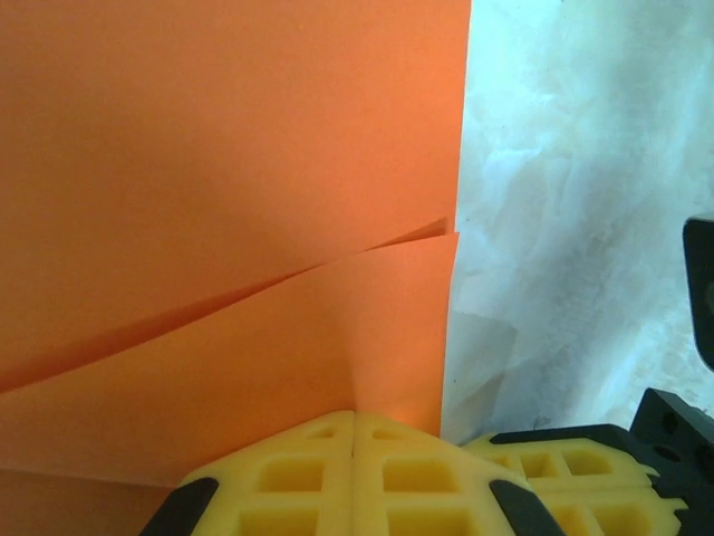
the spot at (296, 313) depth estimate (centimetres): 7.6
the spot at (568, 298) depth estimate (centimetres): 14.3
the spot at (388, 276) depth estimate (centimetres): 8.6
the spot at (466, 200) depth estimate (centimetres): 9.6
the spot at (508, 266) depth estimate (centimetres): 11.4
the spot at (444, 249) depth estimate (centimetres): 9.5
